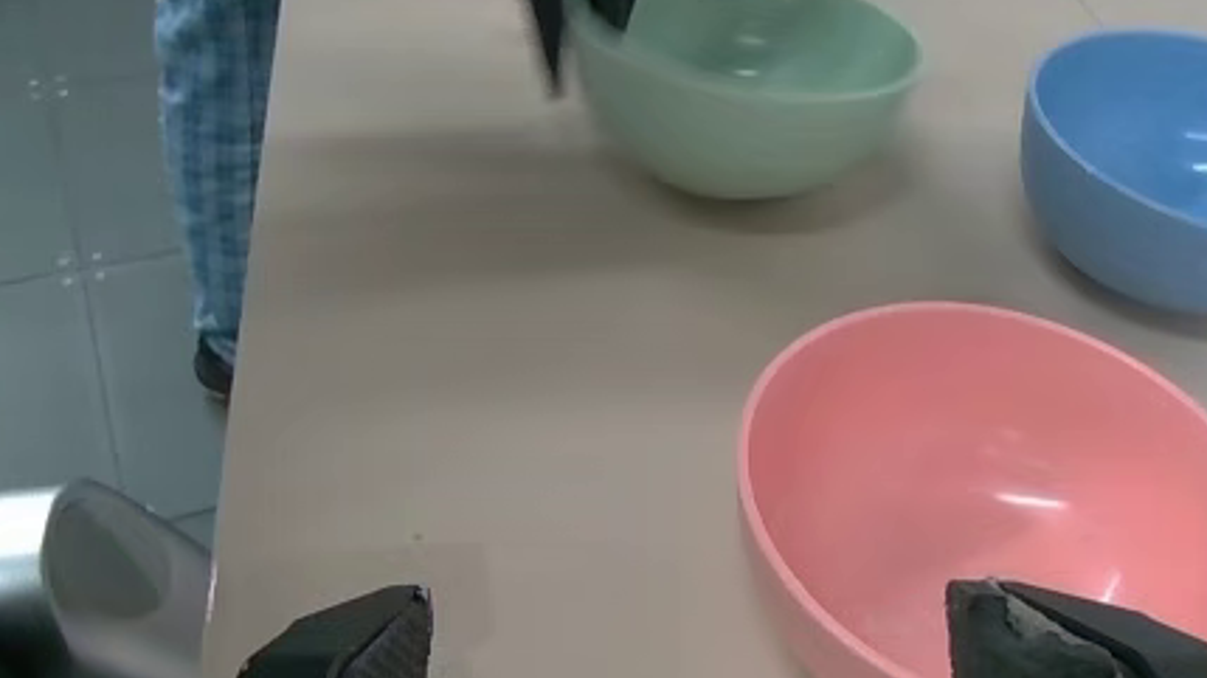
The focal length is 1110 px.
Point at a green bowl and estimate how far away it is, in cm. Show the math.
Position in the image: (806, 68)
Opposite edges: (577, 67), (904, 96)
Span in pixels = sqrt((904 - 577)^2 + (96 - 67)^2) = 328 px
Actual span ≈ 11.2 cm
Depth = focal length * actual span / span in pixels = 1110 * 11.2 / 328 = 37.9 cm
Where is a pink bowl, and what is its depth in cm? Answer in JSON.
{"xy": [924, 443], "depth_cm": 31.6}
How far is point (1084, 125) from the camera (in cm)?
41.5
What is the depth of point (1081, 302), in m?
0.392
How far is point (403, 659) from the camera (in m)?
0.092
